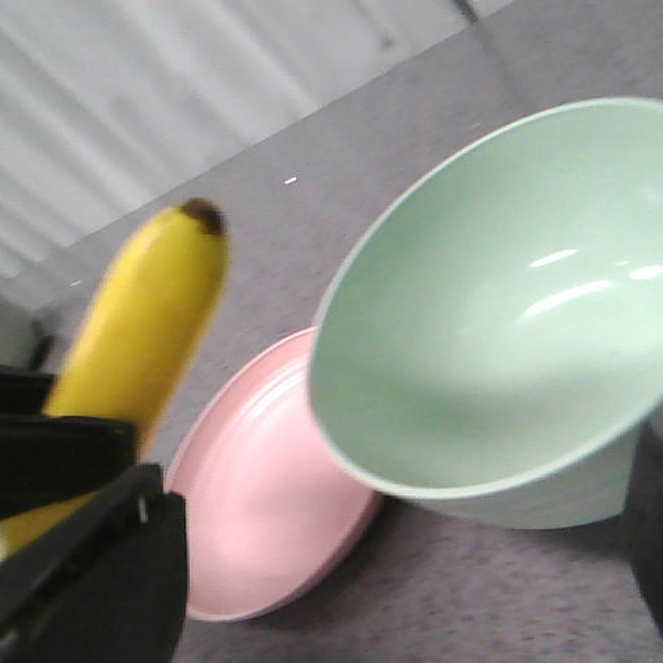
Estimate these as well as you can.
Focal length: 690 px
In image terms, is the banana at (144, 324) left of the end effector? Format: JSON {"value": true}
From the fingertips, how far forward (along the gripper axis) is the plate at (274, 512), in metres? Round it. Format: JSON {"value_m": 0.25}
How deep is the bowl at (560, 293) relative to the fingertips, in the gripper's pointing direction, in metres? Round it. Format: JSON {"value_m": 0.24}
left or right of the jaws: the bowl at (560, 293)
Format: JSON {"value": "right"}
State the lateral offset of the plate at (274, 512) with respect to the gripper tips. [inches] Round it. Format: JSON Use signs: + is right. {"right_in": -3}
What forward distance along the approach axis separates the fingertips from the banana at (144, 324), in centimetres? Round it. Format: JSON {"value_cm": 12}
